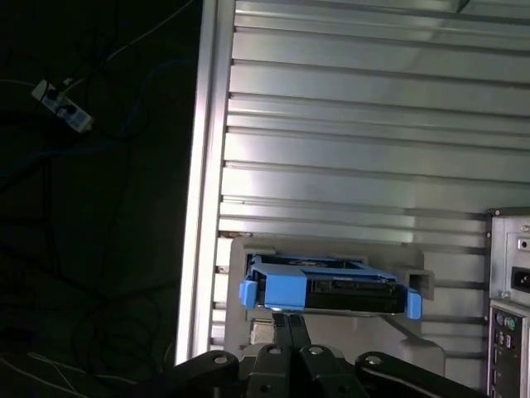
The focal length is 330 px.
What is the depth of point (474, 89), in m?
0.384
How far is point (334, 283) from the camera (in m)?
0.216
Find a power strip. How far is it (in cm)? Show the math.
Pixel: (63, 108)
Opposite edges: (37, 86), (90, 129)
Size in the image = sqrt((90 - 37)**2 + (129 - 86)**2) = 68 px
True size ~ 24.0 cm
Distance = focal length * true size / size in the image = 330 * 24.0 / 68 = 116.5 cm
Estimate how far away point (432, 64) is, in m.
0.384
